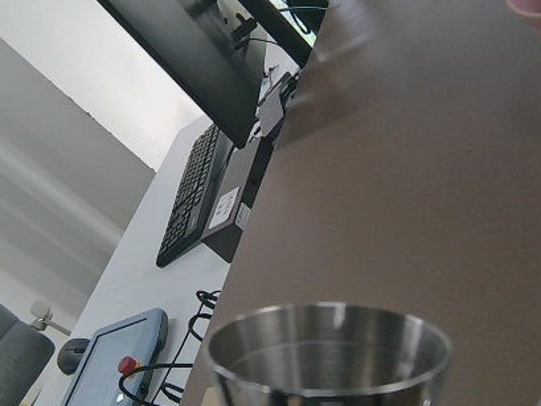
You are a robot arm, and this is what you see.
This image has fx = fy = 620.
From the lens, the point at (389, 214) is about 25.1 in away.
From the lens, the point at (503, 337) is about 17.3 in away.
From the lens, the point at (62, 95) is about 91.0 in away.
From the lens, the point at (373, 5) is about 42.0 in away.
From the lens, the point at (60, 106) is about 92.3 in away.
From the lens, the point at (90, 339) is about 46.0 in away.
